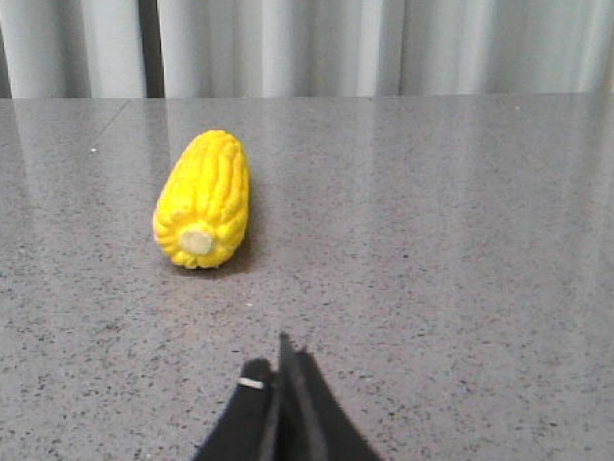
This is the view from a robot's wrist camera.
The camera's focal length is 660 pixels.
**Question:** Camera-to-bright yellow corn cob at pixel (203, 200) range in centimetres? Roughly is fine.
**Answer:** 35 centimetres

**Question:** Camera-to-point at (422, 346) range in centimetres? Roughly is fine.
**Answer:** 30 centimetres

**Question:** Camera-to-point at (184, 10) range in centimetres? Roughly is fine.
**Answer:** 73 centimetres

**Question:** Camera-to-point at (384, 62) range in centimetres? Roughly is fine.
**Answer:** 75 centimetres

